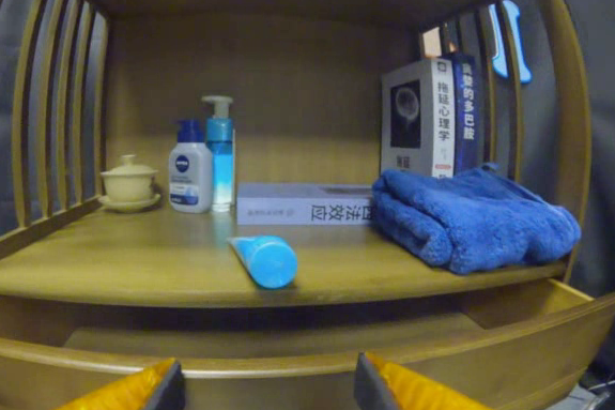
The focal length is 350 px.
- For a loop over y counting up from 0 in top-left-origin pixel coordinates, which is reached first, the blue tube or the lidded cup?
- the lidded cup
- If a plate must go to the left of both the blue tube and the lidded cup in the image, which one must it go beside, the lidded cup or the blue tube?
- the lidded cup
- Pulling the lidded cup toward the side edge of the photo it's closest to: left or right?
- left
